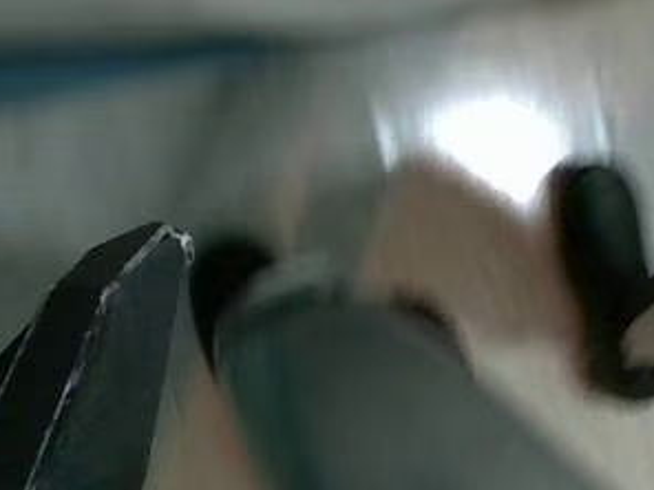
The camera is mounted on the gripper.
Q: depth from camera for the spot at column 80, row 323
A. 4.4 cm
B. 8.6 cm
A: B. 8.6 cm
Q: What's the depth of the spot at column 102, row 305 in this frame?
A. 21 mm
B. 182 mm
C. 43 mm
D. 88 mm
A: D. 88 mm
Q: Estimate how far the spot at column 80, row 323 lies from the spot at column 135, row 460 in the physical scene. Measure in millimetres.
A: 18 mm.
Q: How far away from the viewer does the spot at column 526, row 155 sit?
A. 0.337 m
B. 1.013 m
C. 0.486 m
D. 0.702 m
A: D. 0.702 m
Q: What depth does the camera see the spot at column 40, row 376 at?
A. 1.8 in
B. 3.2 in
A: B. 3.2 in
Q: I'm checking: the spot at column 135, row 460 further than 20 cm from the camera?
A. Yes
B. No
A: B. No
